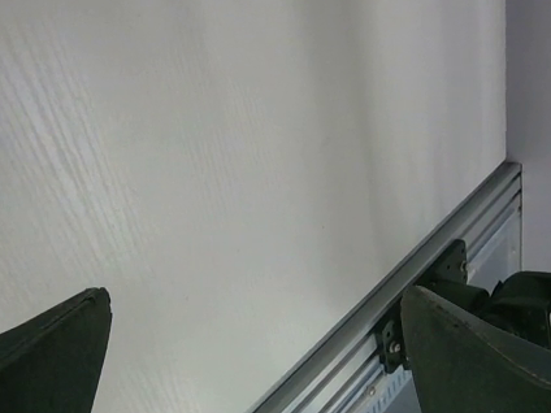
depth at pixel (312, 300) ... 45.0cm
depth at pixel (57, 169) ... 26.4cm
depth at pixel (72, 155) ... 26.9cm
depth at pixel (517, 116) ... 75.3cm
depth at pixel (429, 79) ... 54.6cm
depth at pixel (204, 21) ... 32.2cm
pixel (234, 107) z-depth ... 35.1cm
